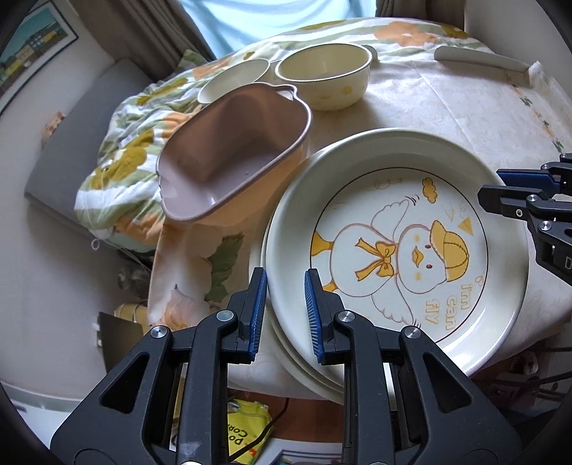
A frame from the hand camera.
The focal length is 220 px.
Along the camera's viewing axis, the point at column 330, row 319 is 8 cm out.
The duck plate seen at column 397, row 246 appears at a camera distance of 13 cm.
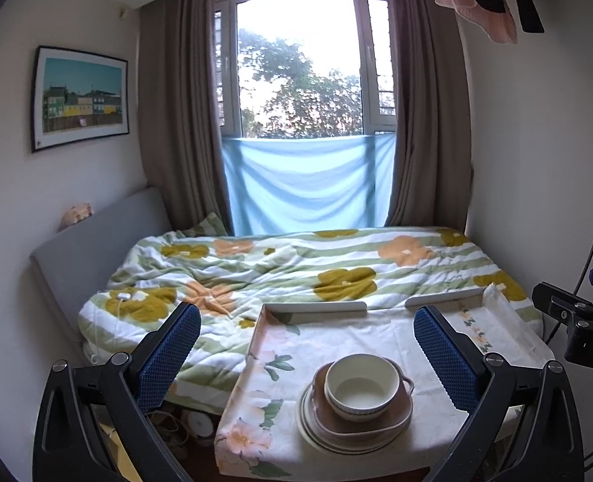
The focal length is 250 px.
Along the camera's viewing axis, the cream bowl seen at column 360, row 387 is 36 cm out.
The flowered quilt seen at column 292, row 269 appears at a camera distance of 117 cm.
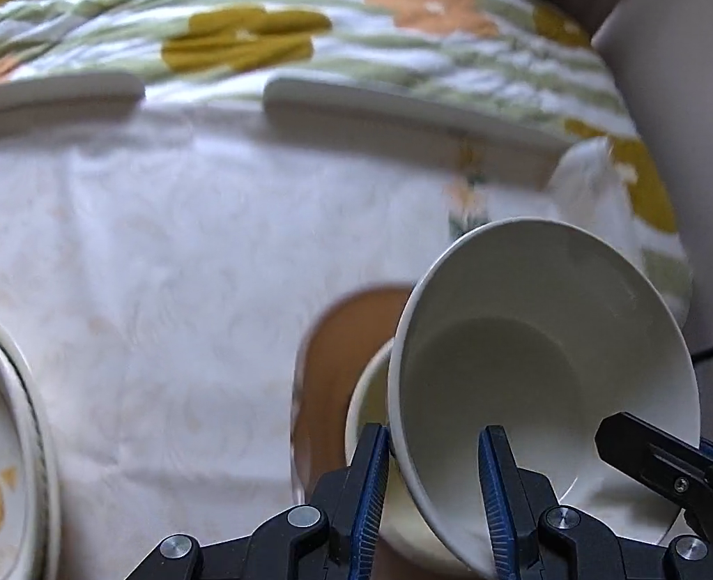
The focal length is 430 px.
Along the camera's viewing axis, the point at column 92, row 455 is 19 cm out.
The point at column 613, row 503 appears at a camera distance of 11 cm.
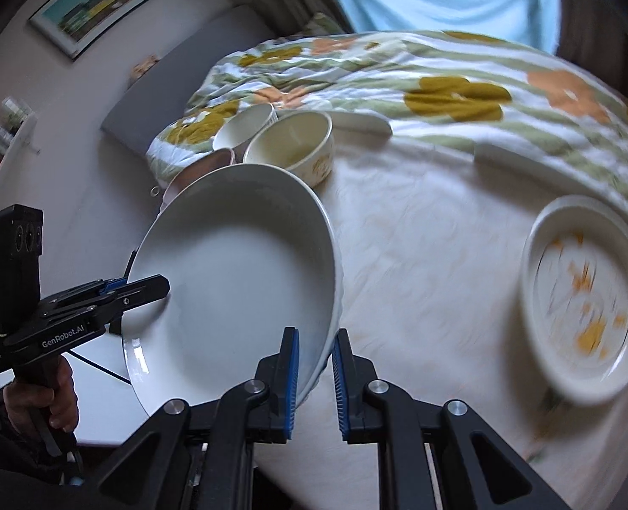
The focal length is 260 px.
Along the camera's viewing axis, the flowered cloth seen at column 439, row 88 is 51 cm out.
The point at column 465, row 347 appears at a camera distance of 16 cm.
